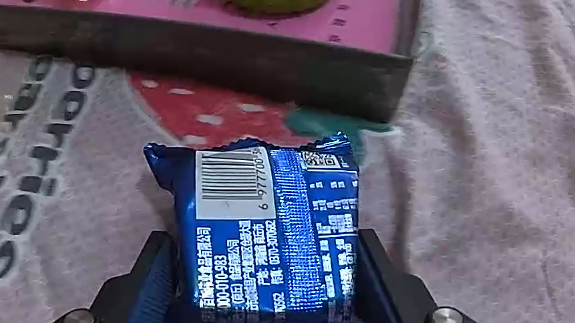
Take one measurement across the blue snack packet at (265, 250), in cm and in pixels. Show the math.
Physical size ≈ 4.7 cm
Opposite edges: (176, 256), (355, 246)
Size in pixels = √((355 - 176)² + (256 - 246)²) = 179 px
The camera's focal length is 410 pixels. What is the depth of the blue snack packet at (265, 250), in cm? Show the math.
Depth = focal length · physical size / size in pixels = 410 · 4.7 / 179 = 10.8 cm
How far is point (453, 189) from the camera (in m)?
0.137
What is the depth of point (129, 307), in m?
0.077
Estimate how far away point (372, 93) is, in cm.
15.4
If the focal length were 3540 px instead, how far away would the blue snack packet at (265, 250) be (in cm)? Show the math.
Depth = focal length · physical size / size in pixels = 3540 · 4.7 / 179 = 92.9 cm
